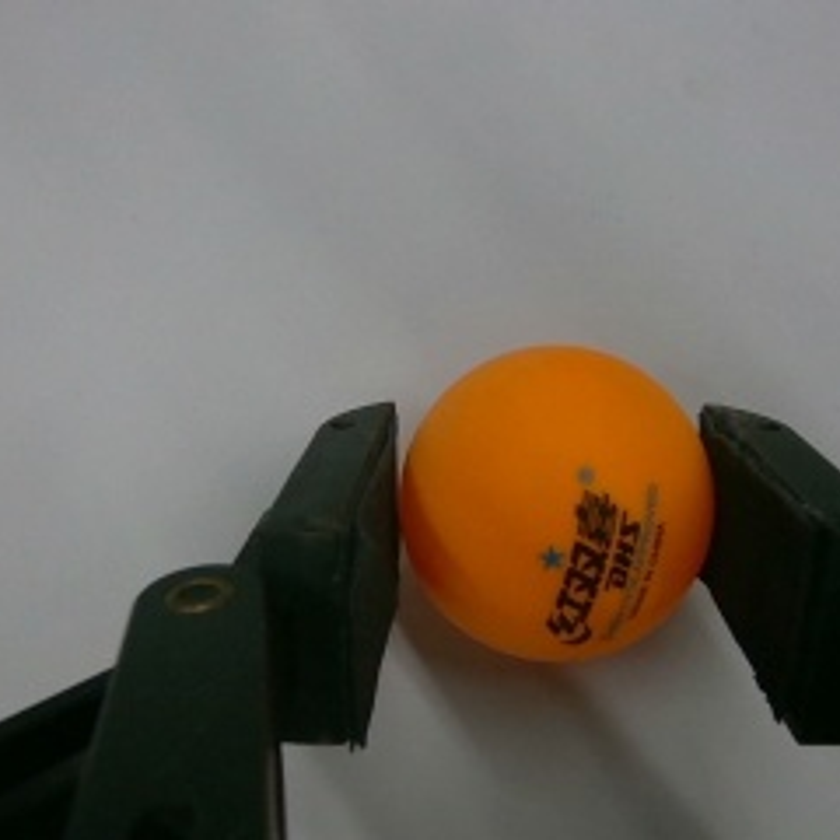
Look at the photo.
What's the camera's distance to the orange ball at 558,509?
0.073 m
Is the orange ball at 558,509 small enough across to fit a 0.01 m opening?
no
